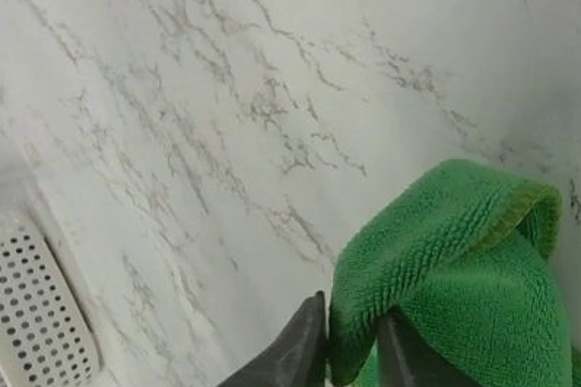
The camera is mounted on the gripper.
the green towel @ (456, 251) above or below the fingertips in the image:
above
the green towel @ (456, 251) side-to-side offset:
right: 25 mm
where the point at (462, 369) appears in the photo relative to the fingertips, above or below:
below
